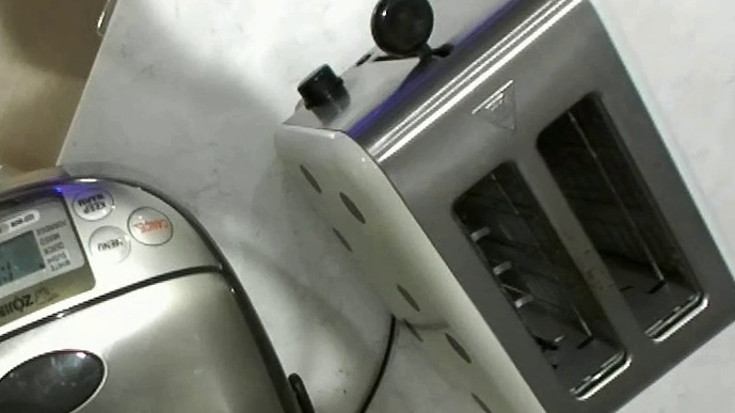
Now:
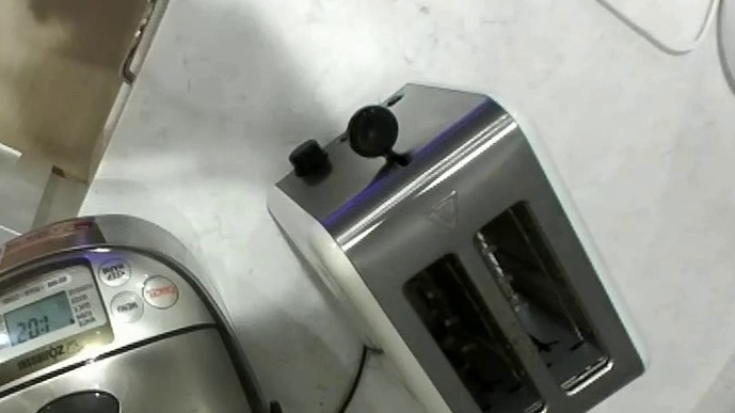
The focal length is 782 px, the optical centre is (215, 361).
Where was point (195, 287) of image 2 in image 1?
[193, 223]
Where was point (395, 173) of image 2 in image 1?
[434, 66]
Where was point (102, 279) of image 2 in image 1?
[78, 212]
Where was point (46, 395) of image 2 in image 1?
[11, 357]
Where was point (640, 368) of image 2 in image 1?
out of view
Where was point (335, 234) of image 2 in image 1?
[366, 144]
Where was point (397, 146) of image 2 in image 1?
[433, 40]
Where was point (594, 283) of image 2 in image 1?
[681, 200]
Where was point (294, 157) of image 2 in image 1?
[304, 86]
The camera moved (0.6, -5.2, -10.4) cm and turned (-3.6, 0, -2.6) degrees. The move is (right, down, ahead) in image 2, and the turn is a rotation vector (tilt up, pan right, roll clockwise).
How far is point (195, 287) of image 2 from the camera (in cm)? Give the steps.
In image 1: (193, 223)
Lens distortion: small
Without the rotation = (193, 223) rotated by (3.6, 0, 2.6) degrees = (200, 171)
Shift in y = 171 - 287 = -116 px
Pixels from centre = 171 - 361 = -190 px
Depth = (focal length · move down - pixels from centre · move ahead) / shift = (782 · (-5.2) - (-190) · (-10.4)) / (-116) = (-4066.4 - 1976) / (-116) = -6042.4 / (-116) = 52.1 cm
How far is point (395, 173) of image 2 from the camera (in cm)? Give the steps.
In image 1: (434, 66)
Lens distortion: small
Without the rotation = (434, 66) rotated by (3.6, 0, 2.6) degrees = (454, 19)
Shift in y = 19 - 173 = -154 px
Pixels from centre = 19 - 361 = -342 px
Depth = (focal length · move down - pixels from centre · move ahead) / shift = (782 · (-5.2) - (-342) · (-10.4)) / (-154) = (-4066.4 - 3556.8) / (-154) = -7623.2 / (-154) = 49.5 cm
